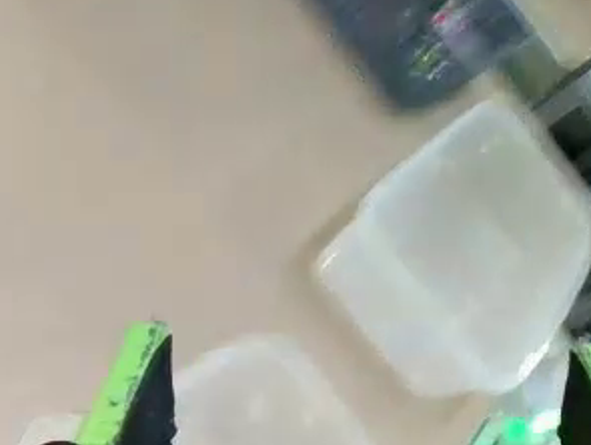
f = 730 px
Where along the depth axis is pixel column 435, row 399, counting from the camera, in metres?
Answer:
0.664 m.
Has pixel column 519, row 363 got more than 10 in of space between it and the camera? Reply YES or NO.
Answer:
YES.
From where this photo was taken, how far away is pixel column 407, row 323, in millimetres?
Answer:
610 mm.
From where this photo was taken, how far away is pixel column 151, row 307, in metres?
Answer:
0.540 m.
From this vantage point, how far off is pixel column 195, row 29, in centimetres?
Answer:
70.0 cm.
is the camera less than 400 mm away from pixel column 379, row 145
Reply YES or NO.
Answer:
NO.
